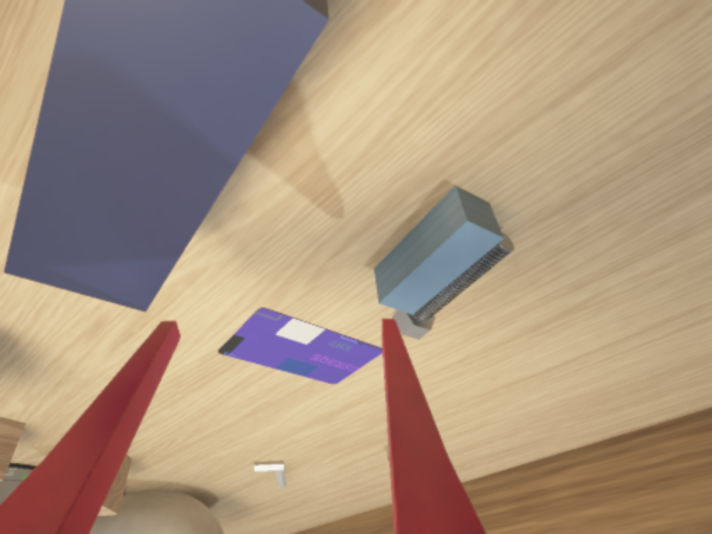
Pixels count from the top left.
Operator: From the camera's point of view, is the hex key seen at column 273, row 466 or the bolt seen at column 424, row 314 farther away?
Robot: The hex key.
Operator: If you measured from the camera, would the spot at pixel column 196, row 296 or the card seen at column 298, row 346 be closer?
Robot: The spot at pixel column 196, row 296.
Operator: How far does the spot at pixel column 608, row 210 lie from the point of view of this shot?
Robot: 195 millimeters.
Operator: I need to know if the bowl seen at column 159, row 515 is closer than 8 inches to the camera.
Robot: No.
